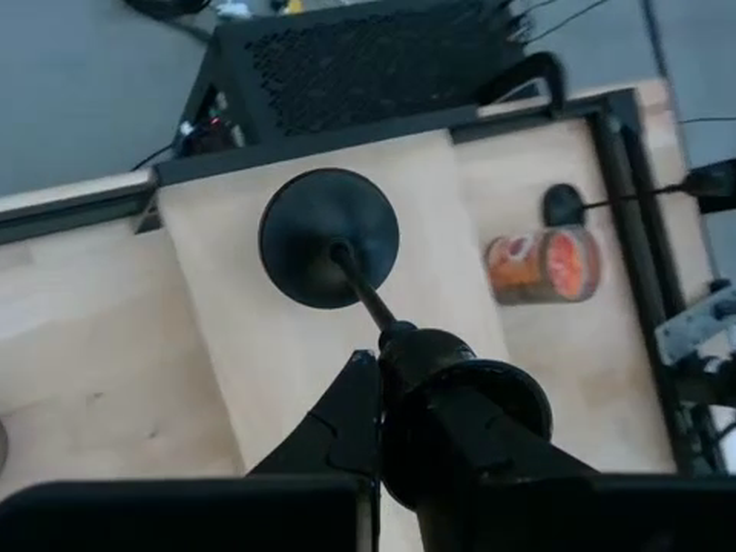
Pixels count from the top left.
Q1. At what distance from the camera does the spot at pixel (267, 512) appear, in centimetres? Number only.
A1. 3.5

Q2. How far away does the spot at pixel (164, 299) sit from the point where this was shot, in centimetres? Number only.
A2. 38.2

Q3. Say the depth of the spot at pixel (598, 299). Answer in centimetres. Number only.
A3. 62.7

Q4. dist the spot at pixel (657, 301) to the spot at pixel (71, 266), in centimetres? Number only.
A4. 66.7

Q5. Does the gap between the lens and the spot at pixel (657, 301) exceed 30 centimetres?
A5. Yes.

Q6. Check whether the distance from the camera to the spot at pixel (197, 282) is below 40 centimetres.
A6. Yes.

